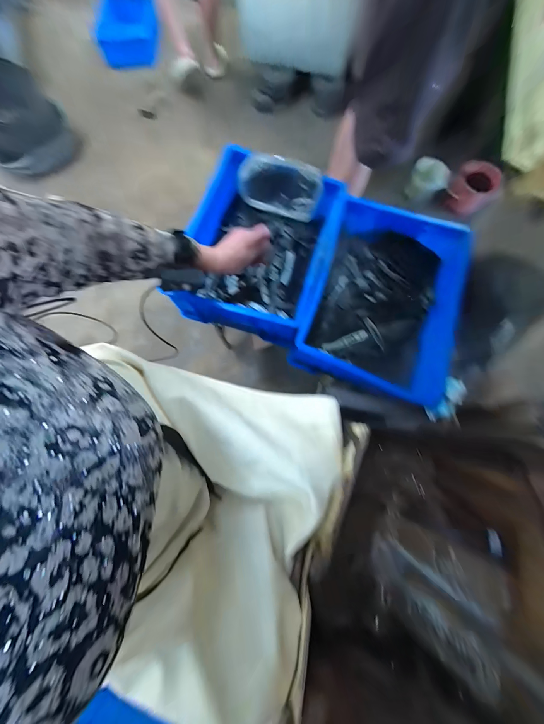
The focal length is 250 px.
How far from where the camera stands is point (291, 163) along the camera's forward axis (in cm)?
54.5

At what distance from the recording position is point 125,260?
34.0 centimetres

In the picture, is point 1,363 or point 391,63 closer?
point 1,363

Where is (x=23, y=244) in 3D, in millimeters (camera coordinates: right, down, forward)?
(-199, -94, 197)

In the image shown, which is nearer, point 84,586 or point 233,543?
point 84,586

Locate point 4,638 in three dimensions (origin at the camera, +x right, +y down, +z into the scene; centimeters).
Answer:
(-14.3, 14.8, 13.1)

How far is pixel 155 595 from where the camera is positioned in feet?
1.132

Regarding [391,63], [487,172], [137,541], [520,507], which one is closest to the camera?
[137,541]

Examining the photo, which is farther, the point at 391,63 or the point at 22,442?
the point at 391,63

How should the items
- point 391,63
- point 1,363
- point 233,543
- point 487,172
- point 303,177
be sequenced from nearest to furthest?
point 1,363 → point 233,543 → point 303,177 → point 391,63 → point 487,172

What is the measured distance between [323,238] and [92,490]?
591mm

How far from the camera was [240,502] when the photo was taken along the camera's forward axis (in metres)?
0.454

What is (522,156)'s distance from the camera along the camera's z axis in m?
0.231

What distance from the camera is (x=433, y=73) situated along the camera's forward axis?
2.104 feet

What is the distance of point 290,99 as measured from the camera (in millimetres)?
1598

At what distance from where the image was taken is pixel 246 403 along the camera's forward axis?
0.417m

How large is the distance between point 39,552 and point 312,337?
0.511 m

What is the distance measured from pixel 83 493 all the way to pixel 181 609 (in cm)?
29.0

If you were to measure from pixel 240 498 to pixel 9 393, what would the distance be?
0.408m

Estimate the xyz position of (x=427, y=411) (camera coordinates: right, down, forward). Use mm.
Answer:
(312, 99, 494)

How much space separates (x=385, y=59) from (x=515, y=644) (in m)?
1.261

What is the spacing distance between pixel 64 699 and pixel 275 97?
7.935ft

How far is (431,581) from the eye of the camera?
37.7 centimetres
